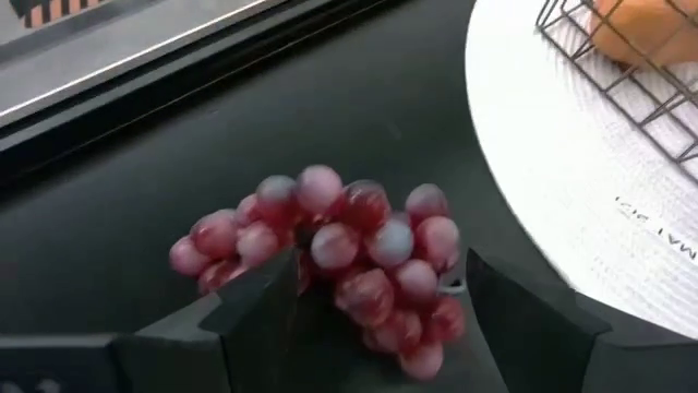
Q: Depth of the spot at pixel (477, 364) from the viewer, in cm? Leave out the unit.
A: 16.4
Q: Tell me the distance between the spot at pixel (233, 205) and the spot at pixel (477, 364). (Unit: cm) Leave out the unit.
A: 14.1
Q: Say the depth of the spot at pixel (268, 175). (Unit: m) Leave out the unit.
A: 0.187
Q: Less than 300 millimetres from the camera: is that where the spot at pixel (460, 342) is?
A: yes
